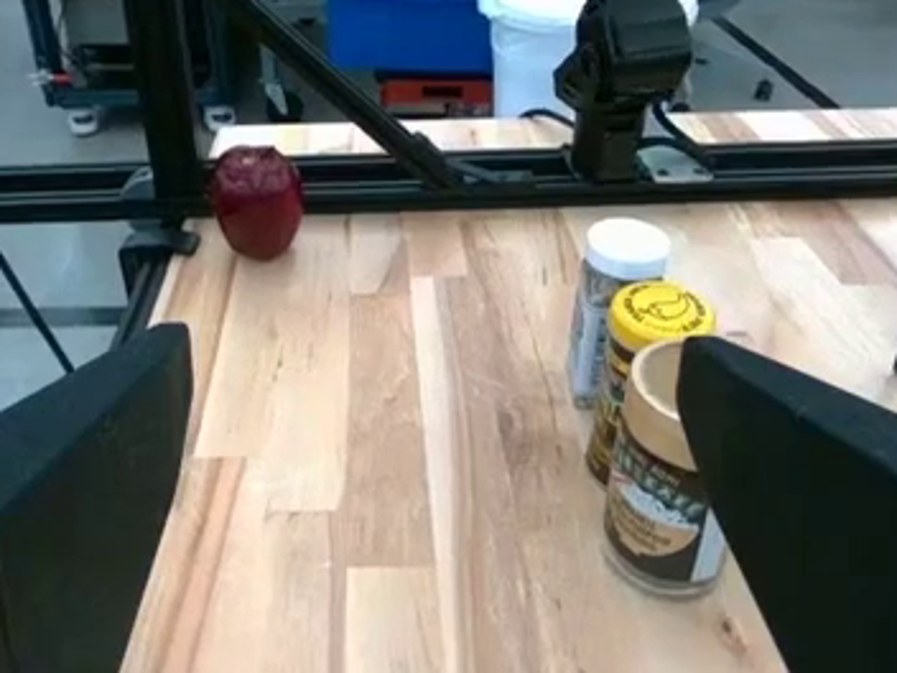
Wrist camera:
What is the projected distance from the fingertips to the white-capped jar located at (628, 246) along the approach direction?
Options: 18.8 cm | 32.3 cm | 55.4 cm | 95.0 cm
32.3 cm

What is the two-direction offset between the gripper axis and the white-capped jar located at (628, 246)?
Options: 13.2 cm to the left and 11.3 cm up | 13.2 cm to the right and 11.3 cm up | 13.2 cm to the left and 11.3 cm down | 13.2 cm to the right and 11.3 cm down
13.2 cm to the right and 11.3 cm down

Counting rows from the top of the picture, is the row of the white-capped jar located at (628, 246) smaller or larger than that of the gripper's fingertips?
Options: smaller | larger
smaller

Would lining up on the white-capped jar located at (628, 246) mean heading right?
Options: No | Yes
Yes

